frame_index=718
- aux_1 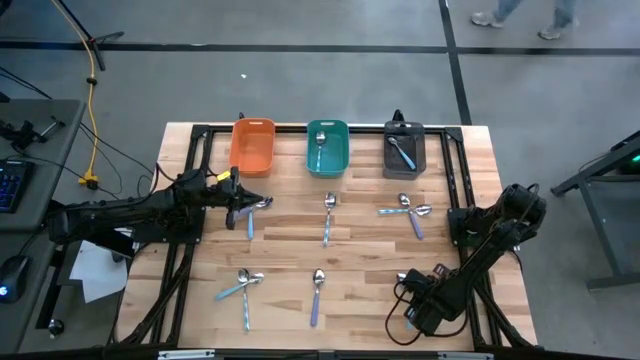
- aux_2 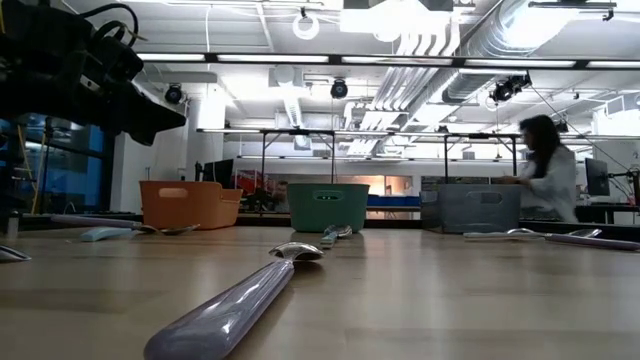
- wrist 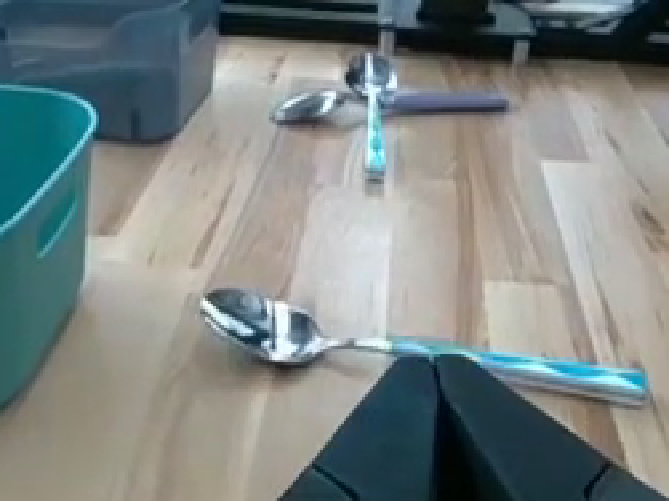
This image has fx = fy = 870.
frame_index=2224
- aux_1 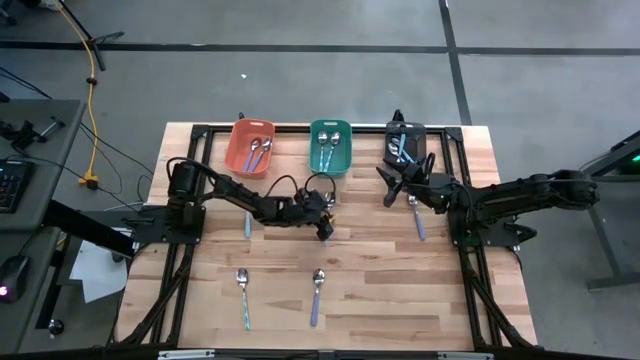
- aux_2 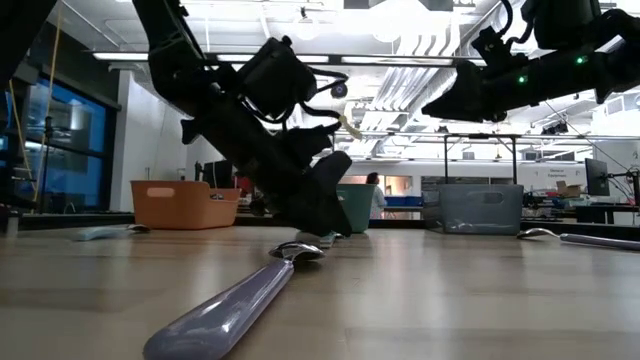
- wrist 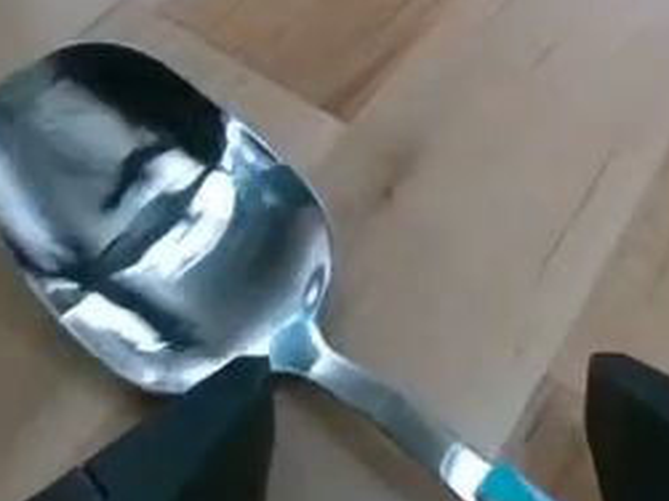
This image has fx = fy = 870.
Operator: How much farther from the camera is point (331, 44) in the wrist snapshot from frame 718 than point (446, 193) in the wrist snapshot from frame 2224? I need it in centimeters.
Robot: 58.0
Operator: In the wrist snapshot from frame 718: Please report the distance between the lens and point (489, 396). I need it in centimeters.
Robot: 9.1
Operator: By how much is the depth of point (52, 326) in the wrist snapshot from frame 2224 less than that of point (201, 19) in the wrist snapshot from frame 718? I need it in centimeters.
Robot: 43.2
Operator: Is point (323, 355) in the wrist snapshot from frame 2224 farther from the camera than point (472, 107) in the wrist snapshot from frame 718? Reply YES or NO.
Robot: NO.
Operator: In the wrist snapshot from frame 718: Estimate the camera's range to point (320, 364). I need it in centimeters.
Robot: 34.7
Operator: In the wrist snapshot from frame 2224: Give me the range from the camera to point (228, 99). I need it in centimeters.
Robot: 12.4
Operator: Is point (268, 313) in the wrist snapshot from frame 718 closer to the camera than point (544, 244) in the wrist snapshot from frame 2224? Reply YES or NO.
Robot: NO.
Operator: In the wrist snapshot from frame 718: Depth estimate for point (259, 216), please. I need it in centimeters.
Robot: 44.8
